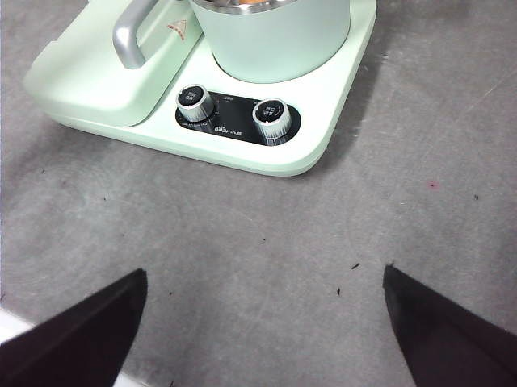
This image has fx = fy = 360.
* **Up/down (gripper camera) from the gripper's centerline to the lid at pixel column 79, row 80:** Up.
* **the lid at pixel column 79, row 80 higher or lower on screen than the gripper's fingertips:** Higher.
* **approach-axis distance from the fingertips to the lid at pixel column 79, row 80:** 30.4 centimeters.
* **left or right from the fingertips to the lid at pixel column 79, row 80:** Left.
